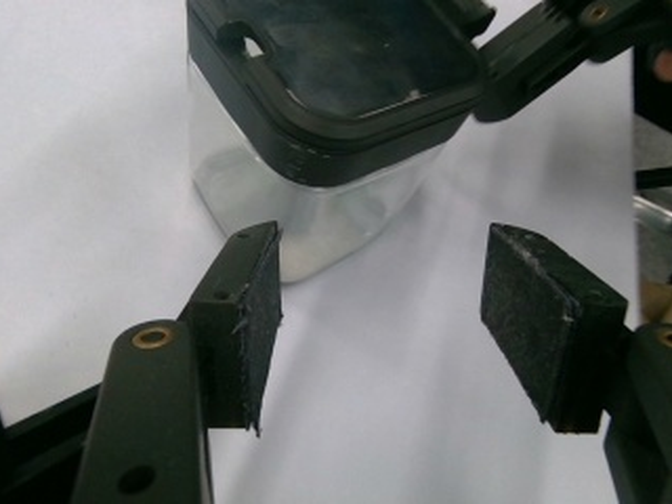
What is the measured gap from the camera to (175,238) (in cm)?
17.8

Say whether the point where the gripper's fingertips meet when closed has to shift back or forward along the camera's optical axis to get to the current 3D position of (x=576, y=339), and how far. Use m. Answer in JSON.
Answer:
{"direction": "back", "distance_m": 0.040}

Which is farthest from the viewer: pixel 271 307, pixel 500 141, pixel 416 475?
pixel 500 141

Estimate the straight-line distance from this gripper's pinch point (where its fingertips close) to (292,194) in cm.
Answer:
3.4

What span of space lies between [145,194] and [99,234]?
0.024 meters

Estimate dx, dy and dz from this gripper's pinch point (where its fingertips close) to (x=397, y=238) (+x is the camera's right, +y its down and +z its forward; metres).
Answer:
(0.017, -0.008, 0.093)

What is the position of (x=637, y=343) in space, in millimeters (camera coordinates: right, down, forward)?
(45, 14, 67)

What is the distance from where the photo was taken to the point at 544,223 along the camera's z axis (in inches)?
9.11

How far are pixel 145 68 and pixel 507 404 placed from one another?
219mm

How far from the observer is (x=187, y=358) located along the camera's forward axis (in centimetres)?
6.6

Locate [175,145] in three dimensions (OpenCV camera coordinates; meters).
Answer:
(-0.070, -0.046, 0.199)

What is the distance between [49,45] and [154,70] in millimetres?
47

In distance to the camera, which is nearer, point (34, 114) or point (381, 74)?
point (381, 74)

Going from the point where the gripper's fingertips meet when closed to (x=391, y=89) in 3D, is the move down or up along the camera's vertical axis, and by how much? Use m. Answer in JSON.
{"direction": "up", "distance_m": 0.046}

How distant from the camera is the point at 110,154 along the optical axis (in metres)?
0.189

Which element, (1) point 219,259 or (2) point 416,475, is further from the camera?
(2) point 416,475

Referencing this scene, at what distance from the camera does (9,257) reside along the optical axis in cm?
16.0

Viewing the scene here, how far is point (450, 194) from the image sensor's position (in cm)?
22.5

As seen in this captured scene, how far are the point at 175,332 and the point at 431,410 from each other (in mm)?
126

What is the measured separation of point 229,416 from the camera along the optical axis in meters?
0.078

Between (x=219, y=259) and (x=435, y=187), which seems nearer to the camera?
(x=219, y=259)

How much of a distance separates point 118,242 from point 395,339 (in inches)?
4.45

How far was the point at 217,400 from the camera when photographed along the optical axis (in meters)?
0.077

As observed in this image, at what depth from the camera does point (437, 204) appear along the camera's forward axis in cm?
21.9

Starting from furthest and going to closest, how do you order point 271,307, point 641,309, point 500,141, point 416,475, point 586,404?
point 641,309 → point 500,141 → point 416,475 → point 271,307 → point 586,404

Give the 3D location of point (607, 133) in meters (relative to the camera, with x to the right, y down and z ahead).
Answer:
(0.169, -0.074, 0.280)

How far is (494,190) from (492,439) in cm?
12.2
